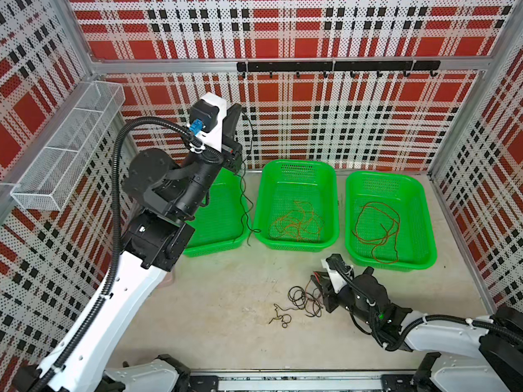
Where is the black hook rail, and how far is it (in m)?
(271, 68), 0.897 m
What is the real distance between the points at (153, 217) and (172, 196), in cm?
6.9
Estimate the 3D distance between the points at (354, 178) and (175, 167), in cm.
81.8
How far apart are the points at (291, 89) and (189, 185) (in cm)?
68.5
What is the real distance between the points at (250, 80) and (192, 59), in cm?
18.0
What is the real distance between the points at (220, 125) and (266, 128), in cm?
72.7
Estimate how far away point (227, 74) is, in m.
0.958
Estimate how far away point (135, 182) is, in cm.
38.7
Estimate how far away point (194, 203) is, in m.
0.466
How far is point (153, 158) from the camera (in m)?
0.394
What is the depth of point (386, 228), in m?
1.056
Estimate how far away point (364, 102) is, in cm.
104.2
